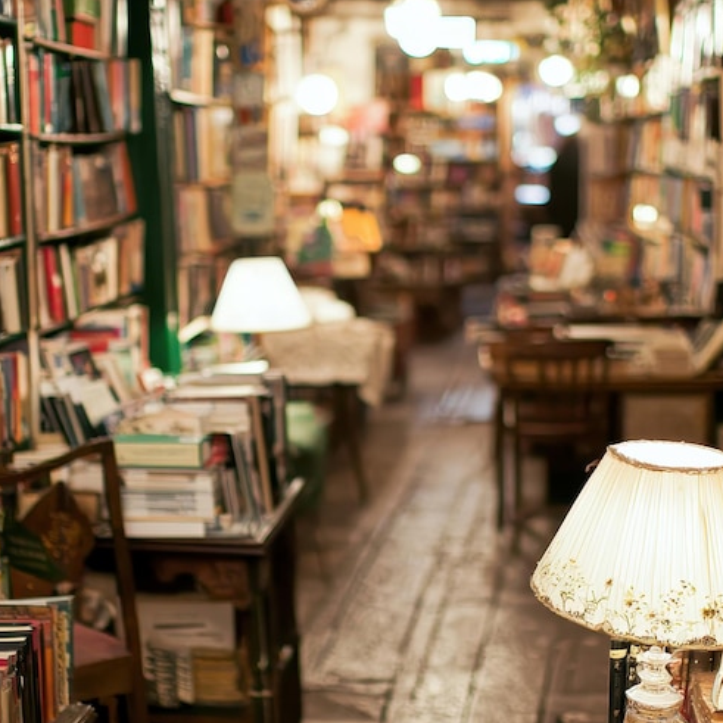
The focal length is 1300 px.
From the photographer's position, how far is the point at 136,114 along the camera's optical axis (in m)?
5.15

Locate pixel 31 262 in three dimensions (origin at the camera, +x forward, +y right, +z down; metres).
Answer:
(4.05, -1.02, -0.31)

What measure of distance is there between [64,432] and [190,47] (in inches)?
99.0

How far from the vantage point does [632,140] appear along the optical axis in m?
9.07

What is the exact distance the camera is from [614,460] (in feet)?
6.52

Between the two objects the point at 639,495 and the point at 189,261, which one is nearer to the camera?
the point at 639,495

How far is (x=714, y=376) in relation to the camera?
18.7 feet

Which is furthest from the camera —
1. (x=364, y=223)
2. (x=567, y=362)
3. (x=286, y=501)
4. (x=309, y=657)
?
(x=364, y=223)

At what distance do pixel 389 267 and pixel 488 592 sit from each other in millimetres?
6248

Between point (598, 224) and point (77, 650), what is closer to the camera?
point (77, 650)

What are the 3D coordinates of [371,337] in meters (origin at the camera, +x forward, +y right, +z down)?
(6.84, 0.05, -0.12)

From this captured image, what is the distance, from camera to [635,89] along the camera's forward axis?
8.39 meters

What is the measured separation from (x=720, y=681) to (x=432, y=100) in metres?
11.4

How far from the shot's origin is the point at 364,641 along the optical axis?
4.88 metres

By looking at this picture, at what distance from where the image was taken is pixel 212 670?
355 centimetres

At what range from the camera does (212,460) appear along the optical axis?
353 cm

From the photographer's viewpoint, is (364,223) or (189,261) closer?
(189,261)

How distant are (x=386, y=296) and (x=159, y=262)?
5735 mm

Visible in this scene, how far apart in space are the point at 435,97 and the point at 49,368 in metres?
9.43

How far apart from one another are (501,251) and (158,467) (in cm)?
1051

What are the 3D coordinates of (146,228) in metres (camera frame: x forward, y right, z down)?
(5.37, -0.88, -0.54)

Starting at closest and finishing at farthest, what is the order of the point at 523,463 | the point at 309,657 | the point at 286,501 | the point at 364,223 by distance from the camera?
the point at 286,501 < the point at 309,657 < the point at 523,463 < the point at 364,223

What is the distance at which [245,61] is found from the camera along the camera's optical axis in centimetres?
659
